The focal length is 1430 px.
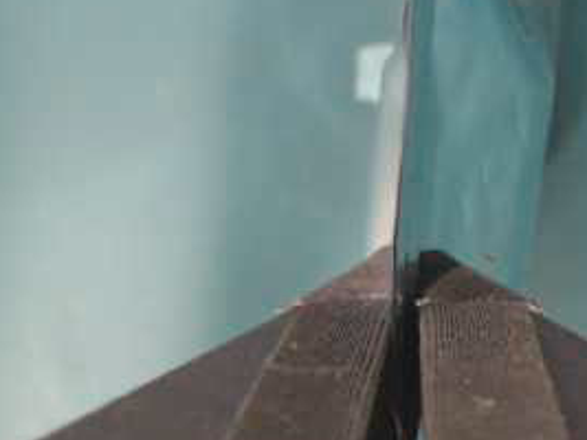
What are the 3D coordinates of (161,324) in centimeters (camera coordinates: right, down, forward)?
(-2.9, 2.3, 32.1)

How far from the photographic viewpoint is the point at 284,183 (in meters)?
0.308

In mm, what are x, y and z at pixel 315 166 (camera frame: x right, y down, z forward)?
(5, -12, 307)

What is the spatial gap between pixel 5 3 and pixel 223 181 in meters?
0.057

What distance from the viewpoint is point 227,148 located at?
30.7 centimetres

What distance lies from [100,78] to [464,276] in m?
0.178

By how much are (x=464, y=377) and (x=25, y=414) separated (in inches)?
9.30

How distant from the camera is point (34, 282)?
1.050ft

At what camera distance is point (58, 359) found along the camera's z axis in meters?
0.326

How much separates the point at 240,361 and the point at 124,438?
0.059ft

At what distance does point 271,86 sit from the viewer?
0.301m

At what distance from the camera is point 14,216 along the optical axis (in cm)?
31.5

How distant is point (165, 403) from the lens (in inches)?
4.15

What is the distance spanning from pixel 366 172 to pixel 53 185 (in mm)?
67

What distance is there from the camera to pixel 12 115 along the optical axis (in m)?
0.307

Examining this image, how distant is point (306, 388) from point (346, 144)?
0.198m

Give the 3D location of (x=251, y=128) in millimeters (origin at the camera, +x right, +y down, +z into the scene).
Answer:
(-9, -19, 305)

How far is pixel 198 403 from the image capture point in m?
0.105
